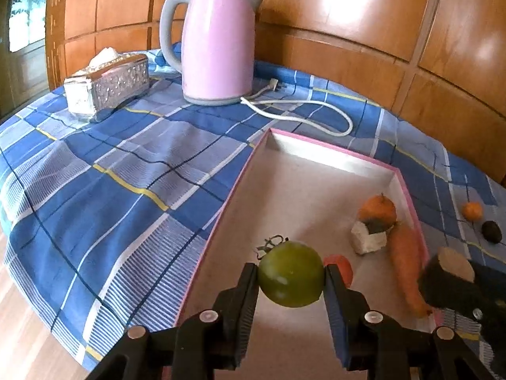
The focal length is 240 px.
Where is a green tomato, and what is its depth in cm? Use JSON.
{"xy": [288, 283], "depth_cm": 10.4}
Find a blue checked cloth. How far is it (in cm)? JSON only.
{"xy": [113, 175], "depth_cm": 23.3}
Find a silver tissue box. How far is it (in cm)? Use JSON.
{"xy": [107, 86], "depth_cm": 31.5}
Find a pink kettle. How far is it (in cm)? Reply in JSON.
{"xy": [216, 45], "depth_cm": 33.6}
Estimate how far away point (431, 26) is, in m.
0.345
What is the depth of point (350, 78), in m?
0.489
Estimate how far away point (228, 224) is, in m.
0.195
